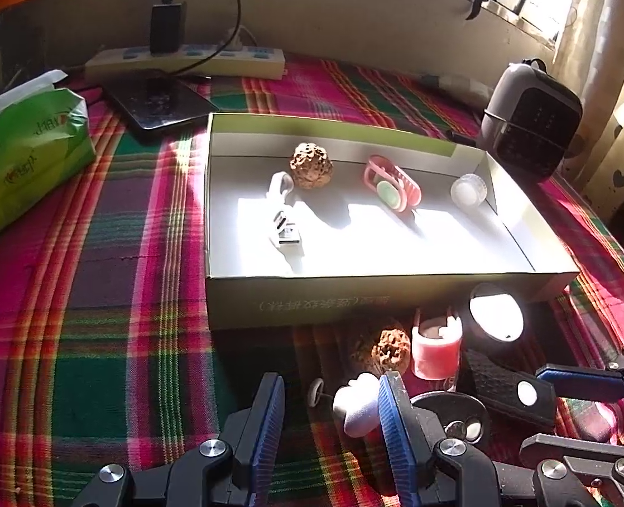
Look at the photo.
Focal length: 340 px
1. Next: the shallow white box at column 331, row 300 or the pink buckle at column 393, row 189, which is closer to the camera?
The shallow white box
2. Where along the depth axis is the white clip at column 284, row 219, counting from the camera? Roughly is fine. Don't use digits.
Twenty centimetres
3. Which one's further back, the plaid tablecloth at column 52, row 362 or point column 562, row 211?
Point column 562, row 211
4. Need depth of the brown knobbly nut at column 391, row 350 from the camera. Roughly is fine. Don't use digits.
Thirteen centimetres
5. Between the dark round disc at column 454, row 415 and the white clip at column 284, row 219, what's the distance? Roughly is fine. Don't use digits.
Fourteen centimetres
